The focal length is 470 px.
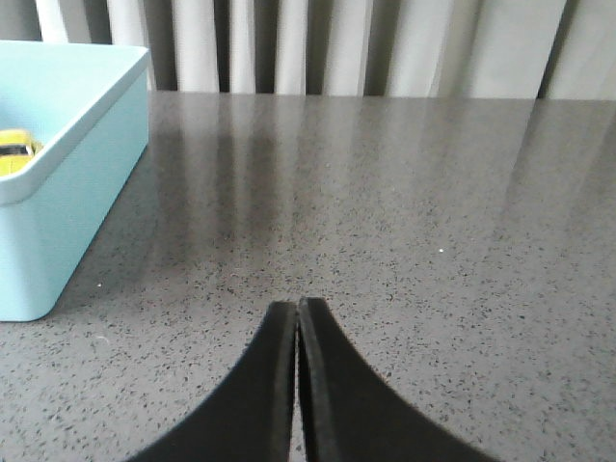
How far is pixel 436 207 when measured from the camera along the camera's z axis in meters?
0.456

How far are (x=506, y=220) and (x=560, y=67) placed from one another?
447mm

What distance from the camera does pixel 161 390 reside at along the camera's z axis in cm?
27.1

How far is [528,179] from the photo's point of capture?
0.504m

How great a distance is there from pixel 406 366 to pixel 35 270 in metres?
0.229

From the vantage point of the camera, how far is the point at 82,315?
31.5cm

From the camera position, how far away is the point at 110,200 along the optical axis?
16.67 inches

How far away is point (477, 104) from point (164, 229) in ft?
1.755

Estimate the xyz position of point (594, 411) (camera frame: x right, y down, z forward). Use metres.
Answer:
(0.162, 0.102, 0.274)

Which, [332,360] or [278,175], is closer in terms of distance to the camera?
[332,360]

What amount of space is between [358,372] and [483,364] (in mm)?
247

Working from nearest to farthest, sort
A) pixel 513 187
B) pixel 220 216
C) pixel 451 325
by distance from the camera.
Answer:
pixel 451 325, pixel 220 216, pixel 513 187

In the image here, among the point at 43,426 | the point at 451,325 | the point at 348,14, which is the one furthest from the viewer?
the point at 348,14

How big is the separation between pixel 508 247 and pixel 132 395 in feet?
1.014

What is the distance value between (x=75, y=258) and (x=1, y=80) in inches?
11.50

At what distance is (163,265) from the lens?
1.195 feet

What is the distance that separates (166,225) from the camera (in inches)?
16.24

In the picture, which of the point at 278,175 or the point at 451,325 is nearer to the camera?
the point at 451,325

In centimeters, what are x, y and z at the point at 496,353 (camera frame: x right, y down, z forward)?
(12.0, 7.8, 30.6)

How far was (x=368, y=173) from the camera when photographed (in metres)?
0.513

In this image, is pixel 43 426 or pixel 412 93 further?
pixel 412 93

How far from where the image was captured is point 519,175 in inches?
20.15

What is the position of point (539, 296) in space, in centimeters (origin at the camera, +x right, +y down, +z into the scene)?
(17.0, 4.8, 35.3)
